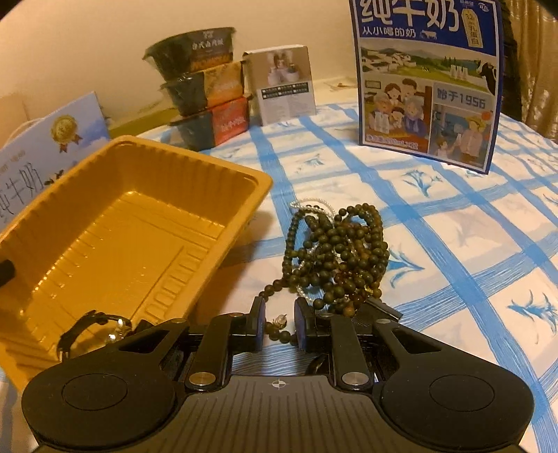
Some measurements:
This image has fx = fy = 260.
the tray @ <140, 223> to the blue-and-white checked tablecloth @ <453, 244> dist (millimeters)	328
the small white box @ <284, 85> camera range (millimeters)	508
straight-line distance the blue milk carton @ <429, 80> to the small white box @ <284, 85> (millimeters)	332
the blue milk carton @ <429, 80> depth estimate (millimeters)	271
real distance pixel <120, 295> to pixel <445, 244> (millimeters)	304
the tray @ <140, 223> depth (millimeters)	264
